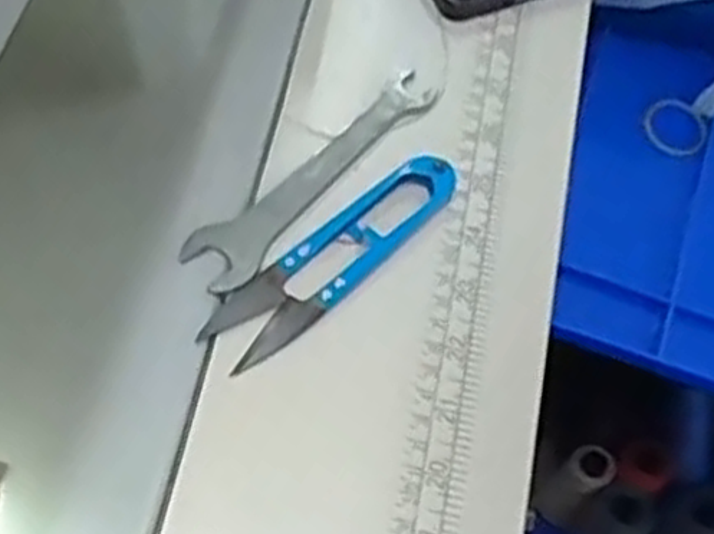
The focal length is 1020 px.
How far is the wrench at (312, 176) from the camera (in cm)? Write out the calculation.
Edges: (180, 262), (415, 82)
Actual size across the view ~ 11.7 cm
Size in the image = sqrt((415 - 180)**2 + (262 - 82)**2) = 296 px
Distance = focal length * actual size / size in the image = 1020 * 11.7 / 296 = 40.3 cm
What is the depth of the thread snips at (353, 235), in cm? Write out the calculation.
Edges: (206, 341), (448, 161)
Actual size across the view ~ 11.3 cm
Size in the image = sqrt((448 - 206)**2 + (341 - 161)**2) = 302 px
Distance = focal length * actual size / size in the image = 1020 * 11.3 / 302 = 38.2 cm
